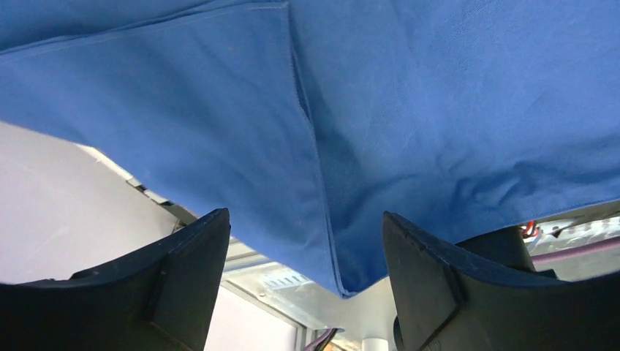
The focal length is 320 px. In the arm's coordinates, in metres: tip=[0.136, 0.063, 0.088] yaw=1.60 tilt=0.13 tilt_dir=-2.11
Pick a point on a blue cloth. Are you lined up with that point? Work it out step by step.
Blue cloth: pixel (317, 113)
Going straight down, the gripper lands at: (317, 124)
Error right in the image ~ -0.001 m
Error up in the image ~ 0.005 m
Image right, in the arm's axes = (cos(yaw), sin(yaw)) = (cos(1.60), sin(1.60)) = (-0.029, 1.000)
Image up, in the arm's axes = (-sin(yaw), cos(yaw)) = (-1.000, -0.029)
Move = error right * image right + error up * image up = -0.001 * (-0.029, 1.000) + 0.005 * (-1.000, -0.029) = (-0.005, -0.001) m
Target = tip + move = (0.136, 0.063) + (-0.005, -0.001) = (0.131, 0.062) m
Distance to move = sqrt((-0.005)**2 + (-0.001)**2) = 0.005 m
Lined up (within 0.02 m)? 0.005 < 0.02, so yes
